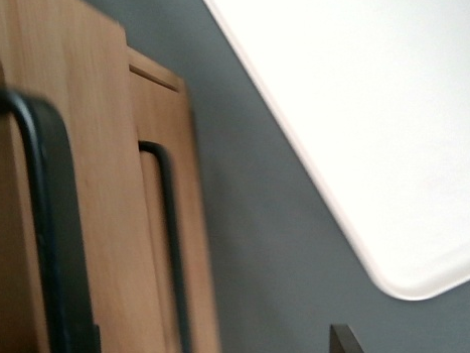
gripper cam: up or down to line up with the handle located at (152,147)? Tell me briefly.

Up from the camera's view.

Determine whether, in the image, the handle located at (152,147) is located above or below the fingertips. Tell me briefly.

The handle located at (152,147) appears above the fingertips in the image.

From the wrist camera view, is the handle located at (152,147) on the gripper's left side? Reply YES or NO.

YES.

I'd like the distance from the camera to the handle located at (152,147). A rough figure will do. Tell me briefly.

Looks like 277mm.

